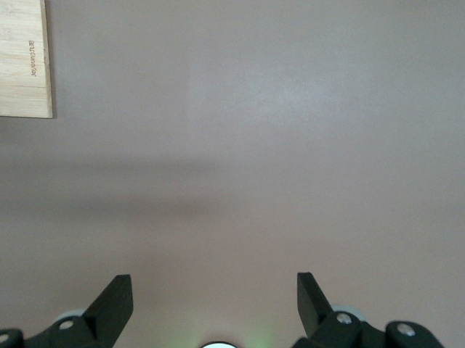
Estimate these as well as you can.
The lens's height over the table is 63 cm.
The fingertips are 48 cm off the table.
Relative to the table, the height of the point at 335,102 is 0 cm.
